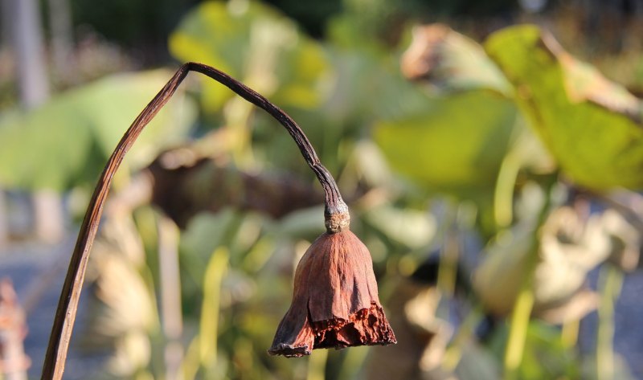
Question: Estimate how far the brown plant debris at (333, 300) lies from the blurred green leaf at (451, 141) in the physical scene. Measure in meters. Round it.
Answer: 1.1m.

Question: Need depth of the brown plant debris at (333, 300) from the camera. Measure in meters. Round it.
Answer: 0.9m.

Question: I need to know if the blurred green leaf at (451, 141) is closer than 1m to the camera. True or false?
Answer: False.

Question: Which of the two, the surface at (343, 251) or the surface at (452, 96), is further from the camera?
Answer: The surface at (452, 96).

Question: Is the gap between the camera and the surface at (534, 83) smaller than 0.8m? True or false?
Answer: False.

